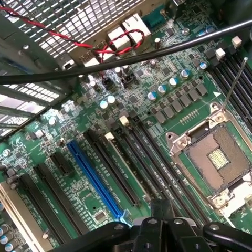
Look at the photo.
For this image, determine the depth of the empty processor socket near column 219, row 160.
21.4 centimetres

To pick up the empty processor socket near column 219, row 160, how wide is it across?
4.8 centimetres

